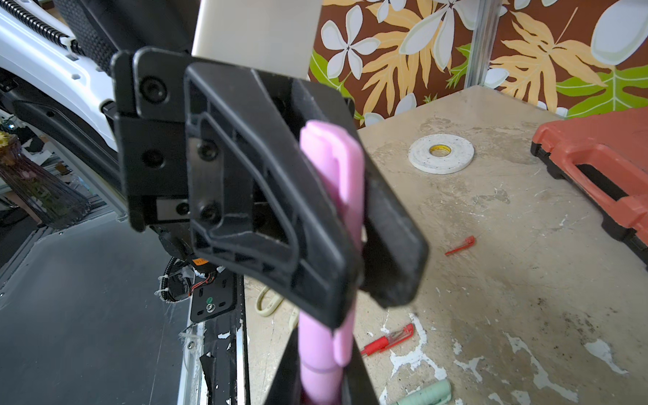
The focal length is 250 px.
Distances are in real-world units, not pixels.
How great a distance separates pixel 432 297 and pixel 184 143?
1.123 feet

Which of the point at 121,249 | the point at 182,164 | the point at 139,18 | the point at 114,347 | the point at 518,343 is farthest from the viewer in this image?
the point at 121,249

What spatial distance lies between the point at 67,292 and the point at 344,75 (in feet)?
2.453

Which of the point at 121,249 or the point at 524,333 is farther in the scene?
the point at 121,249

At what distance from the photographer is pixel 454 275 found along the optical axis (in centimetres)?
34.7

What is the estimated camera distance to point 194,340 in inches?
14.03

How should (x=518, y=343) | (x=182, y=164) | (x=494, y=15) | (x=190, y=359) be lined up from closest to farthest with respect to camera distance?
(x=182, y=164)
(x=518, y=343)
(x=190, y=359)
(x=494, y=15)

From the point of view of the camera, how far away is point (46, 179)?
602 mm

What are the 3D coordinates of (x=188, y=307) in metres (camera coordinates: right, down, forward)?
(-0.223, 0.161, 0.398)

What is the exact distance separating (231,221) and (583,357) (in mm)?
377

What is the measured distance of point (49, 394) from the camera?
34.5 centimetres

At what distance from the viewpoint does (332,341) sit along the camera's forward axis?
6.4cm

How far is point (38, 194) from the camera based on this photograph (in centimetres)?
58.9

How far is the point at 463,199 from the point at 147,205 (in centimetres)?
45.9

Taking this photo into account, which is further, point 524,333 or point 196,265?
point 196,265

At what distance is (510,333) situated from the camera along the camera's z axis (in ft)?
0.950

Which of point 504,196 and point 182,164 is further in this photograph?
point 504,196

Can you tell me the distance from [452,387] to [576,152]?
1.226 ft

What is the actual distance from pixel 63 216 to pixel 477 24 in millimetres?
1191

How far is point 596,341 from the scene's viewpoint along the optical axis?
27.0cm

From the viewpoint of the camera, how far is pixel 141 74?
7.5 cm

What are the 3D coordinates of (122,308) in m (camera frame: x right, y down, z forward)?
(-0.354, 0.175, 0.421)

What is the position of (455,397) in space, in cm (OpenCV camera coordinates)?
(13.7, 19.0, 26.1)
